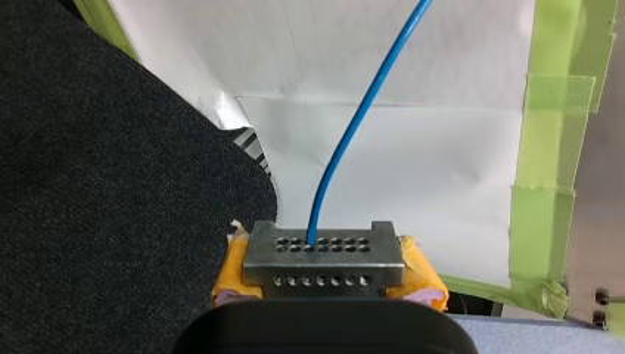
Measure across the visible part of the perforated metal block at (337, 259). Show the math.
Real size ≈ 4.1 cm
Opposite edges: (243, 259), (401, 259)
Size in pixels = 401 - 243 = 158 px
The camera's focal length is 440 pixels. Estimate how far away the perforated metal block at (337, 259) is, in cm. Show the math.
Distance from the camera = focal length · real size / size in pixels = 440 · 4.1 / 158 = 11.4 cm
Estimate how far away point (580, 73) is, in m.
0.273
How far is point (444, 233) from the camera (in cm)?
40.9
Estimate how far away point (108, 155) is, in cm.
40.7
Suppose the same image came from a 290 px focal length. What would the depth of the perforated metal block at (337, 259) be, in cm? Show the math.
Distance from the camera = focal length · real size / size in pixels = 290 · 4.1 / 158 = 7.5 cm
